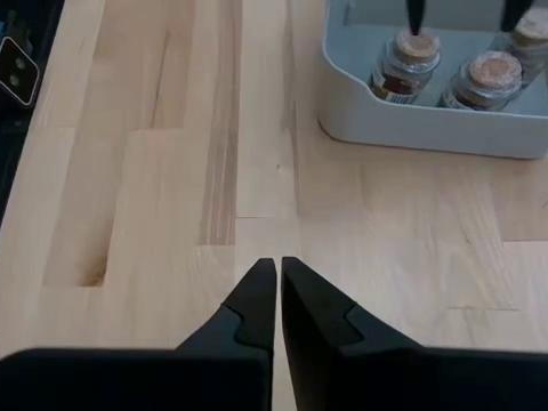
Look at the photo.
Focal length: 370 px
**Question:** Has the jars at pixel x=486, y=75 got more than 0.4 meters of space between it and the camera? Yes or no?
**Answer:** No.

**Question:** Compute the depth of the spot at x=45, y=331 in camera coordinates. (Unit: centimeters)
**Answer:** In camera coordinates, the spot at x=45, y=331 has a depth of 24.1 centimeters.

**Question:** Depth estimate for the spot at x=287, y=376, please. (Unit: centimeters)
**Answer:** The spot at x=287, y=376 is at a depth of 23.4 centimeters.

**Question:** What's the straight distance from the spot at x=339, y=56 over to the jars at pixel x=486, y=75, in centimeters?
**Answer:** Going straight from the spot at x=339, y=56 to the jars at pixel x=486, y=75 covers 12.2 centimeters.

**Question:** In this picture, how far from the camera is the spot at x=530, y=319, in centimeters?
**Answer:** The spot at x=530, y=319 has a depth from the camera of 25.0 centimeters.

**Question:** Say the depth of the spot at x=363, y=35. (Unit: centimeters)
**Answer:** The camera is separated from the spot at x=363, y=35 by 34.0 centimeters.

